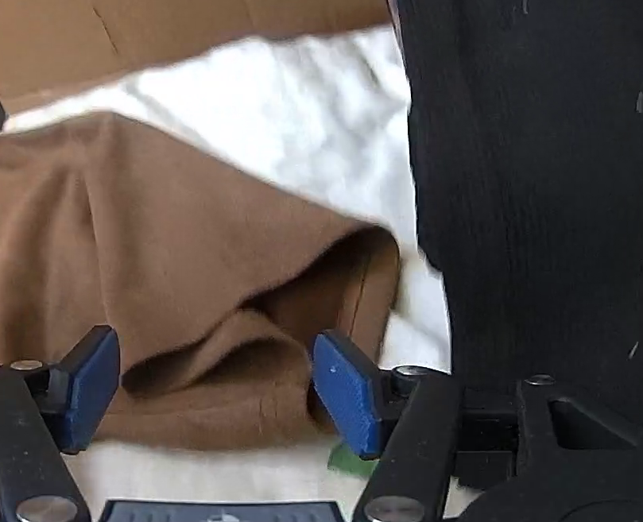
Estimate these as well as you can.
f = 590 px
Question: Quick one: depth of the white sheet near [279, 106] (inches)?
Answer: That's 13 in.

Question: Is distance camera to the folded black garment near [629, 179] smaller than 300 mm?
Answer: Yes.

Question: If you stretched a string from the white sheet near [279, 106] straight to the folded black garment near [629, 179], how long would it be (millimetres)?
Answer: I'd say 225 mm.

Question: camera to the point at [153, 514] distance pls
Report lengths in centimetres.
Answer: Roughly 6 cm from the viewpoint.

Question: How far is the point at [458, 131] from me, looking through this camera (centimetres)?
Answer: The depth is 18 cm.

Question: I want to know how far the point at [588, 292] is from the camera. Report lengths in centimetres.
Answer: 16 cm.

